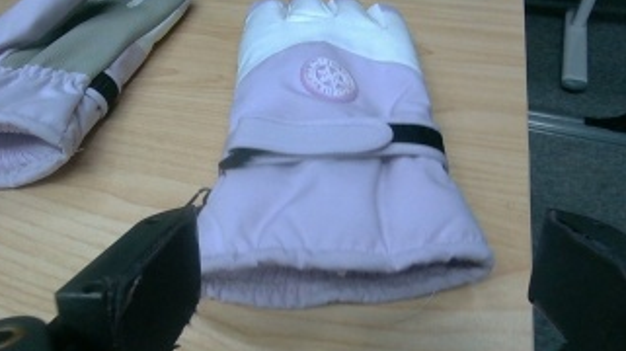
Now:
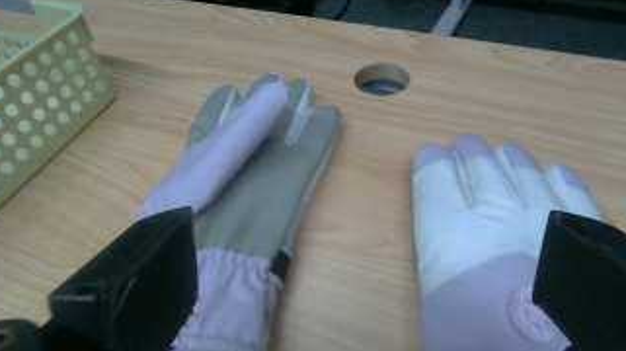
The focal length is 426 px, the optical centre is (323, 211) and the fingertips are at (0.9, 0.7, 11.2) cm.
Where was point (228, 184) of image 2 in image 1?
[58, 31]
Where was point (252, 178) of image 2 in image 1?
[84, 25]
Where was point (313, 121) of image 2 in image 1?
out of view
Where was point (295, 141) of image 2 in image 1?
[137, 4]
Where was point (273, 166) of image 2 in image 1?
[109, 18]
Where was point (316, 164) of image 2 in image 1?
[157, 20]
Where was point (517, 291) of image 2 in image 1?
[312, 61]
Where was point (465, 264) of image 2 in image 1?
[270, 53]
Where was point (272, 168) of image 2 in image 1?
[107, 19]
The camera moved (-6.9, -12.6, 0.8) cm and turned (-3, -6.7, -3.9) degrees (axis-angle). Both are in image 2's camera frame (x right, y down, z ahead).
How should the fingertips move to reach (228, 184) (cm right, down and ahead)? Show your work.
In image 1: (58, 31)
Lens distortion: small
Without the rotation = (58, 31) rotated by (3, 6.7, 3.9) degrees = (130, 1)
Shift in y = 1 − 184 = -183 px
Pixels from centre = 1 − 211 = -210 px
Depth = (focal length × move down − pixels from centre × move ahead) / shift = (426 × (-12.6) − (-210) × 0.8) / (-183) = (-5367.6 − (-168)) / (-183) = -5199.6 / (-183) = 28.4 cm
Right of the camera = (x − centre x) × depth / focal length = (228 − 323) × 28.4 / 426 = -6.3 cm
Down from the camera = (y − centre y) × depth / focal length = (184 − 211) × 28.4 / 426 = -1.8 cm
From the fingertips = (right, down, depth) − fingertips = (-6.3, -1.8, 28.4) − (0.9, 0.7, 11.2) = (-7.2, -2.5, 17.2) cm
If I closed now, would that point be between the fingertips? no
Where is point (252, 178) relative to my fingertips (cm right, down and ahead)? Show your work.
In image 1: (84, 25)
Lens distortion: small
Without the rotation = (84, 25) rotated by (3, 6.7, 3.9) degrees = (154, -5)
Shift in y = -5 − 178 = -183 px
Pixels from centre = -5 − 211 = -216 px
Depth = (focal length × move down − pixels from centre × move ahead) / shift = (426 × (-12.6) − (-216) × 0.8) / (-183) = (-5367.6 − (-172.8)) / (-183) = -5194.8 / (-183) = 28.4 cm
Right of the camera = (x − centre x) × depth / focal length = (252 − 323) × 28.4 / 426 = -4.7 cm
Down from the camera = (y − centre y) × depth / focal length = (178 − 211) × 28.4 / 426 = -2.2 cm
From the fingertips = (right, down, depth) − fingertips = (-4.7, -2.2, 28.4) − (0.9, 0.7, 11.2) = (-5.6, -2.9, 17.2) cm
If I closed now, would that point be between the fingertips? no
